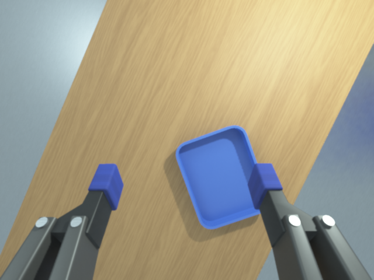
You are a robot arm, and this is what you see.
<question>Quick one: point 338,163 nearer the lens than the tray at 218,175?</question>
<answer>No</answer>
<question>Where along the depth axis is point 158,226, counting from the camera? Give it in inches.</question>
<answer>Approximately 18.0 inches</answer>
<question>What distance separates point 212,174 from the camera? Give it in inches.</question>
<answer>Approximately 17.5 inches</answer>
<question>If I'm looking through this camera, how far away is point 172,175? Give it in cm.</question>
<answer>Approximately 45.2 centimetres</answer>
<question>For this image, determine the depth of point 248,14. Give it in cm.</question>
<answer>Approximately 43.2 centimetres</answer>
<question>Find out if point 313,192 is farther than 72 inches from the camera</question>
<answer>No</answer>
